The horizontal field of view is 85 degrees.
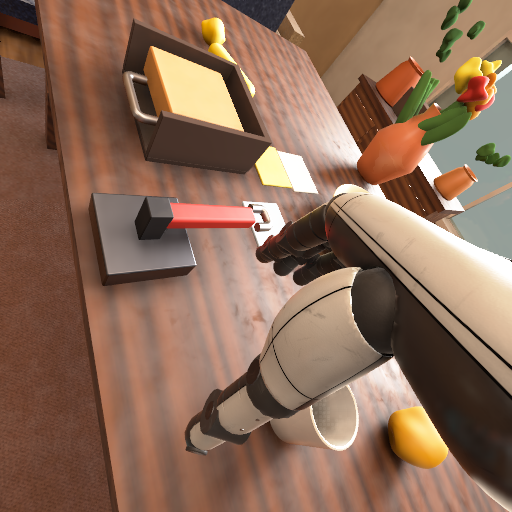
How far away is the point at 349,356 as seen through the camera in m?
0.099

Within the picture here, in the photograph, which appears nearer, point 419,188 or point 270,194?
point 270,194

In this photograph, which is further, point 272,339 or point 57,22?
point 57,22

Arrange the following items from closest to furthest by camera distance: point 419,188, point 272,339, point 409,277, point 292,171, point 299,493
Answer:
1. point 409,277
2. point 272,339
3. point 299,493
4. point 292,171
5. point 419,188

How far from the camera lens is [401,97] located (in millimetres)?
1862

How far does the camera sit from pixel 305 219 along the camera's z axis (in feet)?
0.638

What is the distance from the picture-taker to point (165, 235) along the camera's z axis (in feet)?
1.301

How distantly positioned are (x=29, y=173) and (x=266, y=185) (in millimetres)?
1012

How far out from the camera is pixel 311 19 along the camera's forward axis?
2853 mm

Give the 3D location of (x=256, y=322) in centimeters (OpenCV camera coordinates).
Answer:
(0.1, 11.3, 46.8)

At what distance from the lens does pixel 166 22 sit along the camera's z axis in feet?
2.342

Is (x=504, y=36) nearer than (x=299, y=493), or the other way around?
(x=299, y=493)

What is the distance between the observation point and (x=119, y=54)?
564 mm

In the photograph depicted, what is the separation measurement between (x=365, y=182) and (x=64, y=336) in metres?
1.161

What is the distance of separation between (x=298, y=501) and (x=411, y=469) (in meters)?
0.283

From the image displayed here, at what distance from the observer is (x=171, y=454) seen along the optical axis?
1.056 ft

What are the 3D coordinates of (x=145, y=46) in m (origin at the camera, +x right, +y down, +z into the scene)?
(-0.204, -0.386, 0.508)

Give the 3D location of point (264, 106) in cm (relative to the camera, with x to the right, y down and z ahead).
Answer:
(2.5, -44.2, 81.4)

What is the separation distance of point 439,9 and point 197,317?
3657 mm

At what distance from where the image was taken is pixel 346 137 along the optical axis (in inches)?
42.52

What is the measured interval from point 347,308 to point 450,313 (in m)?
0.031

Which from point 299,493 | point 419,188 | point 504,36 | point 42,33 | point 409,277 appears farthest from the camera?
point 504,36

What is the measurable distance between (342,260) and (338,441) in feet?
1.104
